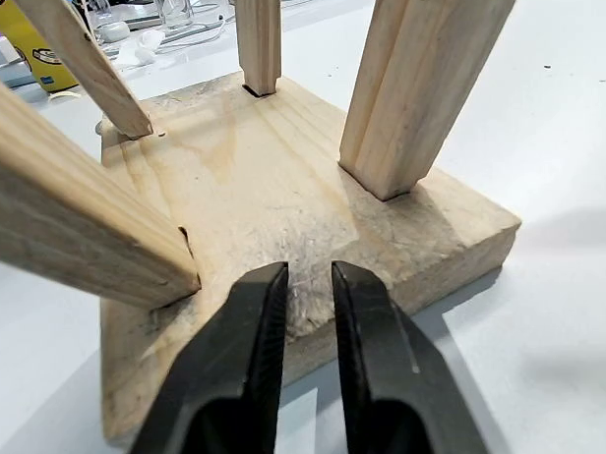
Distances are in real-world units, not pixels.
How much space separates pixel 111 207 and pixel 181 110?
180mm

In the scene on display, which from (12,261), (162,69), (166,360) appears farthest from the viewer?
(162,69)

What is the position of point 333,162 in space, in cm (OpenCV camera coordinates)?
(1.6, -3.3, 15.6)

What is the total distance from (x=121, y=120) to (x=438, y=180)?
19.4 centimetres

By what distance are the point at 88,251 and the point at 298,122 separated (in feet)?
0.497

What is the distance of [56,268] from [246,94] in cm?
20.1

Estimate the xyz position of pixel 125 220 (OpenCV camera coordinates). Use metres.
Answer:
(-0.047, -0.002, 0.079)

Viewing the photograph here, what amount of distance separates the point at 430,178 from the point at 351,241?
5.1 centimetres

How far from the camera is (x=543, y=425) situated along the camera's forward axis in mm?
84

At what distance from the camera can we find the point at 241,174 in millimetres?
160

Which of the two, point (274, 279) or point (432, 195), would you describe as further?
point (432, 195)

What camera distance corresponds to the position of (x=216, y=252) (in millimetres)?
120

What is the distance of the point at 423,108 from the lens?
0.105m

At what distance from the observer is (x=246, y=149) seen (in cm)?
17.8

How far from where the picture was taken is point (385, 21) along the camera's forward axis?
0.105 meters

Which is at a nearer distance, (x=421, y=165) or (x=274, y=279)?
(x=274, y=279)

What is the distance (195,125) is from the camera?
0.210 metres

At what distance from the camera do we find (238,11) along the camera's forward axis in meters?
0.222

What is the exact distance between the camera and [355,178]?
142 mm

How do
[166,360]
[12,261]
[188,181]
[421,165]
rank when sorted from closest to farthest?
[12,261] < [166,360] < [421,165] < [188,181]

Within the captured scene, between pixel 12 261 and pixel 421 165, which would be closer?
pixel 12 261

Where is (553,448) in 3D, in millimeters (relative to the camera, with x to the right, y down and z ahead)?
(73, 64, 79)

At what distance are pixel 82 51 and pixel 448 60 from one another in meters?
0.197
